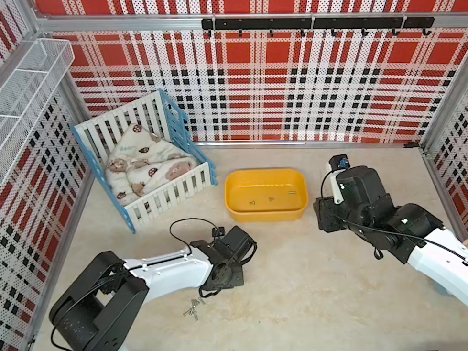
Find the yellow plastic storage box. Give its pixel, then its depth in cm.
(252, 195), 108.9 cm
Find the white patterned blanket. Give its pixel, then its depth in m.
(138, 160), 1.167 m
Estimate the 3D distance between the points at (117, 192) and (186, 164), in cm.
21.9
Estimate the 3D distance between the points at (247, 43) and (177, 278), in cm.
70.3
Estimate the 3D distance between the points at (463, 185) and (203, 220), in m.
0.82
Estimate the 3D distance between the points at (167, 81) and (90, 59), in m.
0.23
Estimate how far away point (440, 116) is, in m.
1.16
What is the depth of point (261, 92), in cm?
113.5
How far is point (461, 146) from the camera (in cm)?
109.6
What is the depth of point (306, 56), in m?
1.03
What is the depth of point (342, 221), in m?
0.66
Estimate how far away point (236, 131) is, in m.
1.27
